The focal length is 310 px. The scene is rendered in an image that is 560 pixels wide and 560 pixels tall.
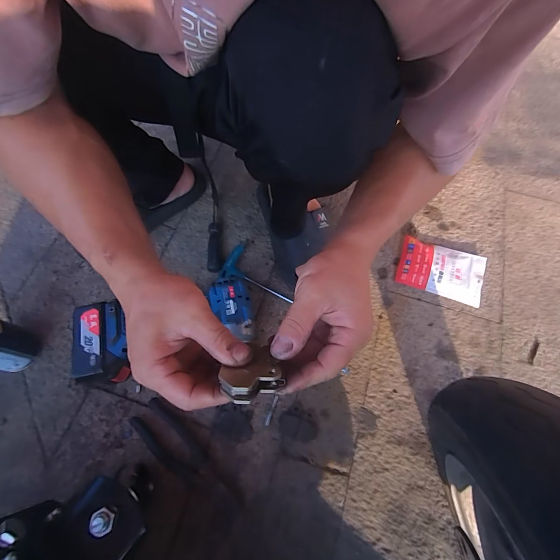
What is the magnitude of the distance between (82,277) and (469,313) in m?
0.677

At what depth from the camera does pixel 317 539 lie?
411 mm

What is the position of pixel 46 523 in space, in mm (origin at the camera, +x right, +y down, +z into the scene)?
(-269, 282, 363)

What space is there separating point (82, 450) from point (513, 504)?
50.4cm

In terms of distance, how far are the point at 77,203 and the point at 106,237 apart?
42mm

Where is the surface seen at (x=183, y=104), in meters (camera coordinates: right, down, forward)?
(-0.130, -0.235, 0.421)

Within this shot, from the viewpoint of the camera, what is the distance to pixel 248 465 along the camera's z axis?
44.2 cm

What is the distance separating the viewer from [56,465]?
0.435m

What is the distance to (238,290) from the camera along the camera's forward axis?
0.483m

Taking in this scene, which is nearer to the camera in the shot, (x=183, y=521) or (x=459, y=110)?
(x=459, y=110)

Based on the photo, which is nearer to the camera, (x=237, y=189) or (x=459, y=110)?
(x=459, y=110)

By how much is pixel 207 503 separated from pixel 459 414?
0.355m

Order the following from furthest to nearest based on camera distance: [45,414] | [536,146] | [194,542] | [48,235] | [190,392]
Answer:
[536,146]
[48,235]
[45,414]
[194,542]
[190,392]

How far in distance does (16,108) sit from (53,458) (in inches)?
17.33

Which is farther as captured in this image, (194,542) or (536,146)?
(536,146)

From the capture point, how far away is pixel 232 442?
0.450 meters

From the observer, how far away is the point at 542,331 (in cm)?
52.5

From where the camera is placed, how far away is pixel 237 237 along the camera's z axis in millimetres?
586

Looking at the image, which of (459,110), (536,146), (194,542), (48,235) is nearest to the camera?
(459,110)

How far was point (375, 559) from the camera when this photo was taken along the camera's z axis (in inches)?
15.77

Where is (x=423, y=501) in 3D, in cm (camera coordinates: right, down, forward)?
(19.6, 30.3, 43.0)

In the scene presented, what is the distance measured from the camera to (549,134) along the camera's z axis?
704mm

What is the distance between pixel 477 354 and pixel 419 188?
0.350m
